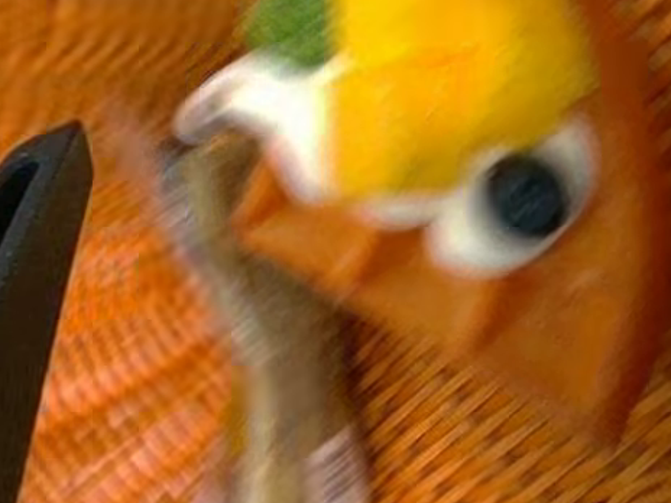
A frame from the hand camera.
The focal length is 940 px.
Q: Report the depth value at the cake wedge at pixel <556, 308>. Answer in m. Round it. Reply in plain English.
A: The cake wedge at pixel <556, 308> sits 0.16 m from the camera.
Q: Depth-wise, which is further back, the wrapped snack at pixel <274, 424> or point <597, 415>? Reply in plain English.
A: When the wrapped snack at pixel <274, 424> and point <597, 415> are compared by camera distance, the farther is the wrapped snack at pixel <274, 424>.
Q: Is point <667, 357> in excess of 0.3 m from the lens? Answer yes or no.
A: No.
